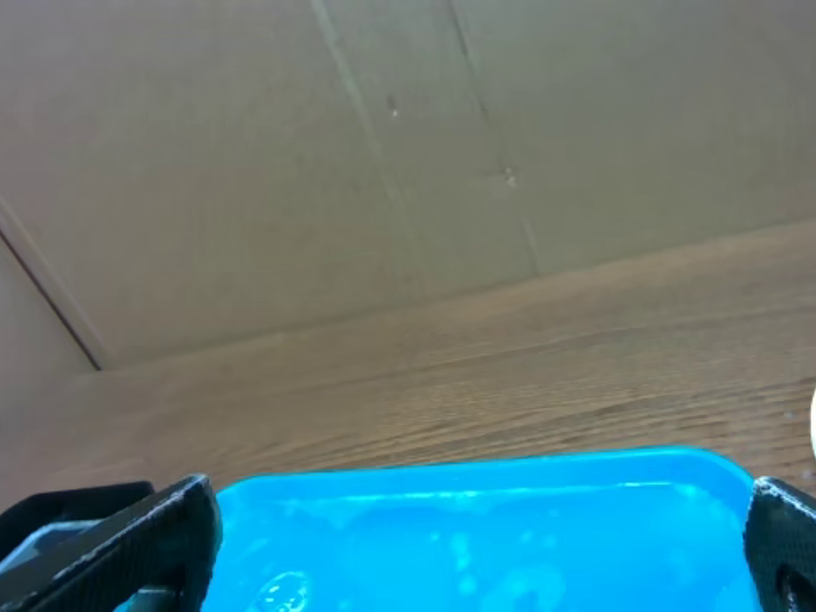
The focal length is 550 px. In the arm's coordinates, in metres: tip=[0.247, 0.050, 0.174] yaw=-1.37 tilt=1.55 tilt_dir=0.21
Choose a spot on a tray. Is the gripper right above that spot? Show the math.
Tray: at (485, 527)
Where the gripper would land: below the image
Gap right in the image ≈ -0.062 m
Gap up in the image ≈ 0.172 m
Image right, in the arm's axes = (cos(yaw), sin(yaw)) = (cos(-1.37), sin(-1.37)) = (0.199, -0.980)
Image up, in the arm's axes = (-sin(yaw), cos(yaw)) = (0.980, 0.199)
Move = gap right × image right + gap up × image up = -0.062 × (0.199, -0.980) + 0.172 × (0.980, 0.199) = (0.156, 0.095) m
New position = tip + move = (0.247, 0.050) + (0.156, 0.095) = (0.403, 0.145) m
Distance to move = √(0.156² + 0.095²) = 0.183 m
Lined up (within 0.02 m)? 0.183 ≥ 0.02, so no
